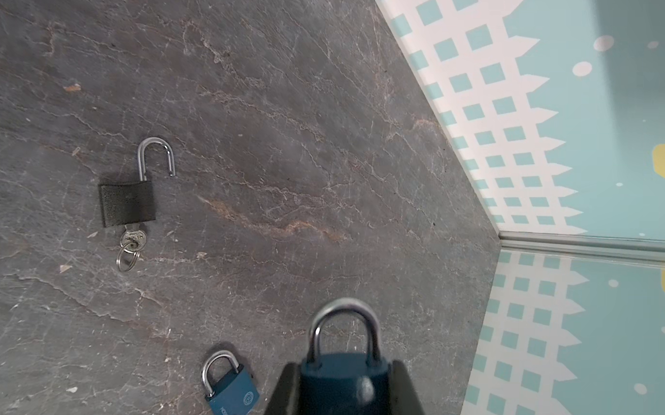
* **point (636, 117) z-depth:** 43.9 centimeters
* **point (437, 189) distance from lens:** 54.4 centimeters
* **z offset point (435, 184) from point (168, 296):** 27.5 centimeters
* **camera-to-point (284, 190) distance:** 33.5 centimeters
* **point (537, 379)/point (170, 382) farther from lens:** point (537, 379)
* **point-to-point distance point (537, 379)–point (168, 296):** 66.3 centimeters
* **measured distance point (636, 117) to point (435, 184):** 28.1 centimeters
